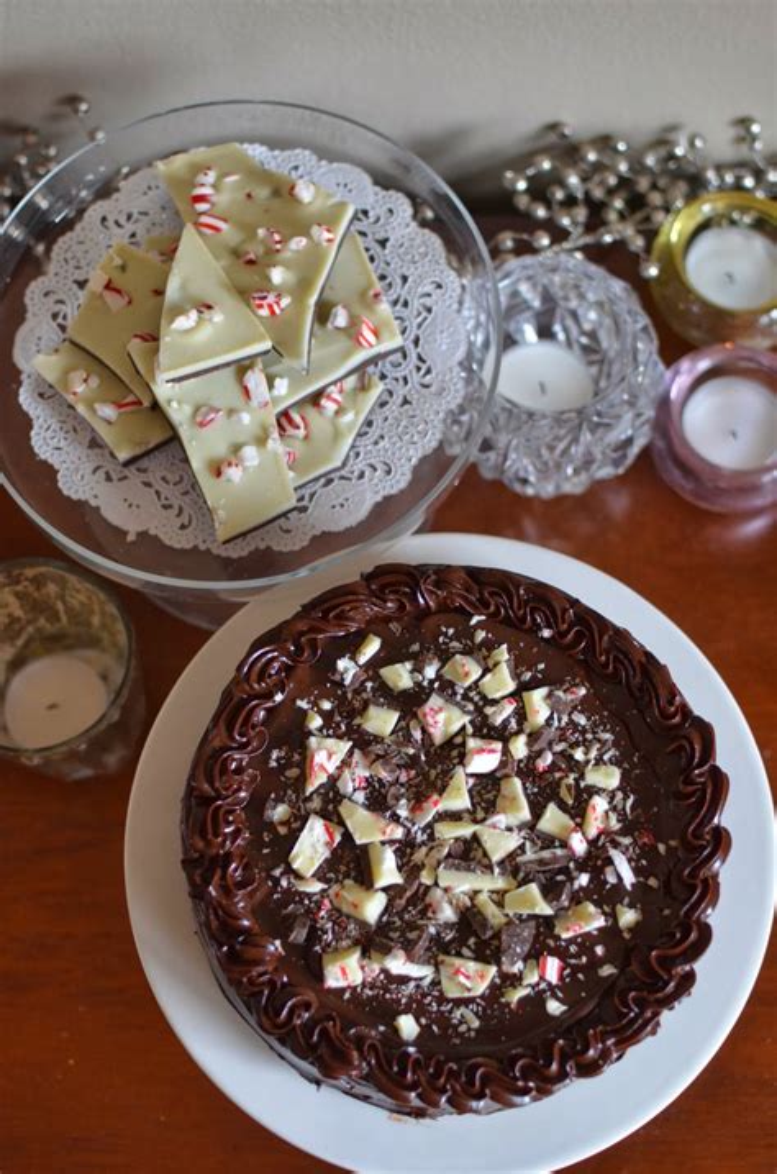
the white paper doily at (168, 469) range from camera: 35 inches.
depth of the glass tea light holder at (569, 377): 38 inches.
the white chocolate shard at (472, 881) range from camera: 32 inches.
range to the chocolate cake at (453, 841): 33 inches.
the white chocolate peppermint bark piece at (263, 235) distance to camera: 35 inches.
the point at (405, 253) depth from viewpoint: 36 inches.
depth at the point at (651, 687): 33 inches.
